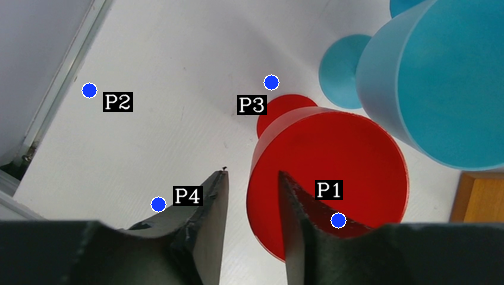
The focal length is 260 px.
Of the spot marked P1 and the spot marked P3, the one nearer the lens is the spot marked P1.
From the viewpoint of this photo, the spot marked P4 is 0.321 meters away.
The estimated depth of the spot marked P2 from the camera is 0.288 meters.
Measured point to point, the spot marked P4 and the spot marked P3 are 0.203 meters apart.
